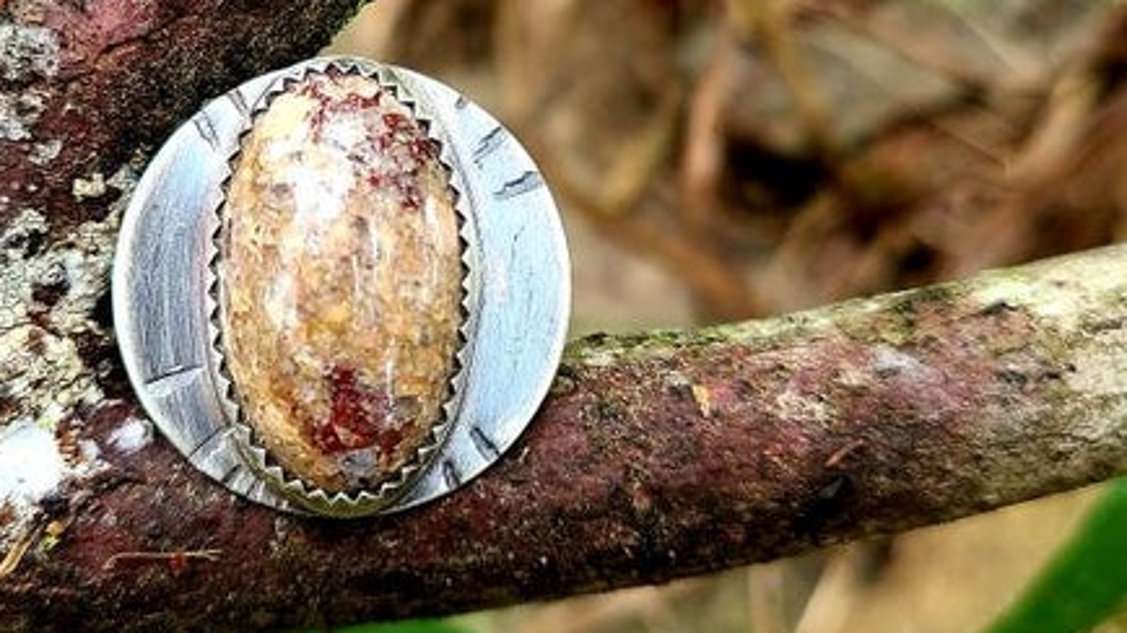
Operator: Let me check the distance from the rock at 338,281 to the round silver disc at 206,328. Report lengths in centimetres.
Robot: Best guess: 0.9 centimetres.
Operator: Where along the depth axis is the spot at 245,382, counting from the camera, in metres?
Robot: About 0.157 metres.
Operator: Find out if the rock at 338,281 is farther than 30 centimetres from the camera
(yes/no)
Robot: No
